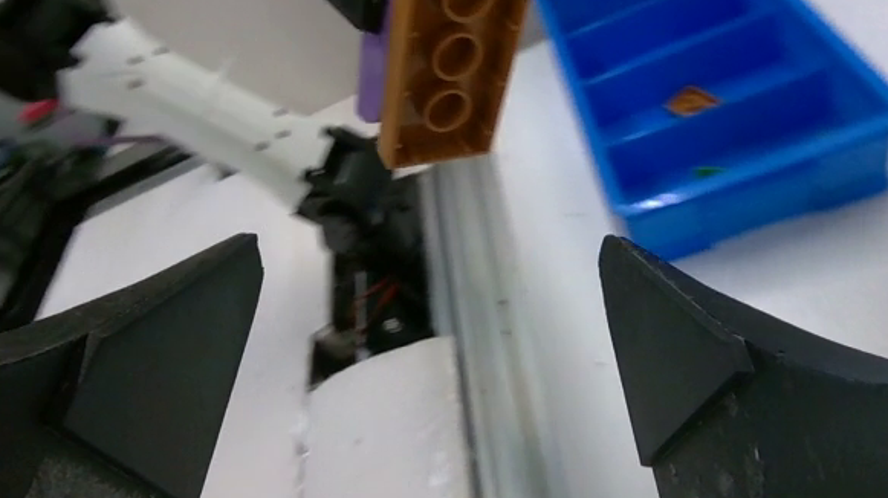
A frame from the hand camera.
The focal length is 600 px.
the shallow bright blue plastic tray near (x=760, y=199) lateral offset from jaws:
right 21.9 centimeters
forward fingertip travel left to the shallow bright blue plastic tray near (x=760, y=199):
17.2 centimeters
